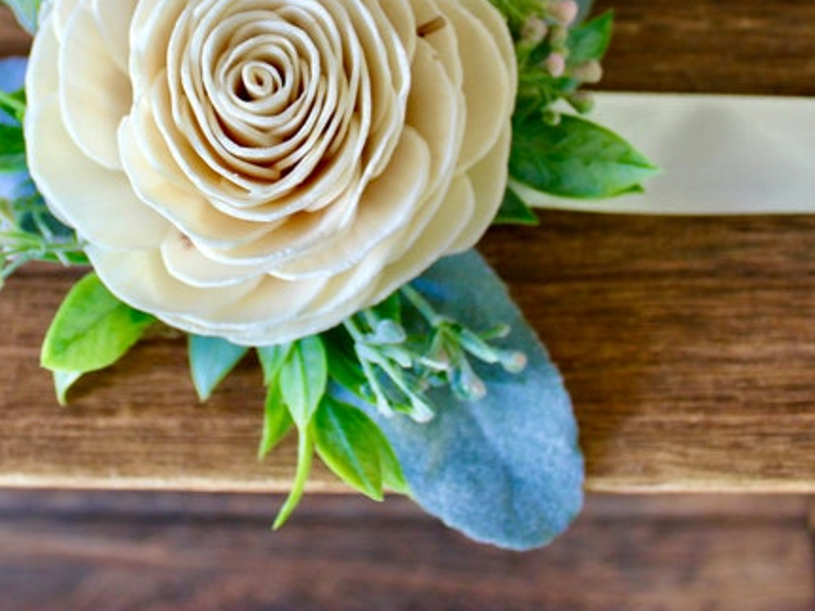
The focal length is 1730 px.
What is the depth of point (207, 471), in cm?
27.9
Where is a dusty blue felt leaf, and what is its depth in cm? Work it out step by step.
Pixel: (494, 434)
Edge pixels: (464, 252), (513, 547)
Size in the image = √((513 - 464)² + (547 - 252)²) = 299 px
Actual size ≈ 4.6 cm
Depth = focal length · actual size / size in the image = 1730 · 4.6 / 299 = 26.6 cm
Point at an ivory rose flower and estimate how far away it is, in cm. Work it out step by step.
Pixel: (267, 104)
Edge pixels: (29, 86), (509, 123)
Size in the image = √((509 - 29)² + (123 - 86)²) = 481 px
Actual size ≈ 6.0 cm
Depth = focal length · actual size / size in the image = 1730 · 6.0 / 481 = 21.6 cm
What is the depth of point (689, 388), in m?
0.281
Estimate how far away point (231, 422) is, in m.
0.281
